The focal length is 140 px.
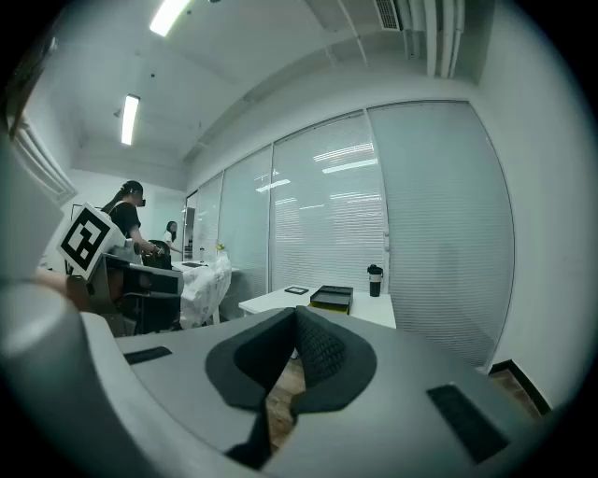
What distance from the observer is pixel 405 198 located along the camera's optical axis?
840mm

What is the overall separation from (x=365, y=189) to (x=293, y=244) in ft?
2.49

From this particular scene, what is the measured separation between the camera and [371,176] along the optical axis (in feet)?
3.19

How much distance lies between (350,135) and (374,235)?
91.5 centimetres

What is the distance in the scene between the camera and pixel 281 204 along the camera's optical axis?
1.39 m

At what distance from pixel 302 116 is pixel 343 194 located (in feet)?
3.86

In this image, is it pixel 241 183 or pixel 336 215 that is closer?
pixel 336 215

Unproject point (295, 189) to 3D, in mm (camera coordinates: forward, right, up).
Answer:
(1321, -33, 453)

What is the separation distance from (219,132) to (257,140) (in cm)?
172.3

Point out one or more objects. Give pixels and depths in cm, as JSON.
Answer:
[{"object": "box", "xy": [334, 298], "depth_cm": 69.7}]

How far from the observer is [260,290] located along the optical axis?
1449mm

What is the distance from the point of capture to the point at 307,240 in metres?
1.21

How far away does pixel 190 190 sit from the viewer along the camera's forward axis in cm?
300.7

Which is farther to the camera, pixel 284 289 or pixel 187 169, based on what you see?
pixel 187 169

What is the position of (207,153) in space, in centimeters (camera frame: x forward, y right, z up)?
(268.6, -213.2, 192.8)

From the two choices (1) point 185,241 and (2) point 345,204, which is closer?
(2) point 345,204

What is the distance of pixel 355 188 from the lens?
1.03 metres

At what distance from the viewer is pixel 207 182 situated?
2.43 m
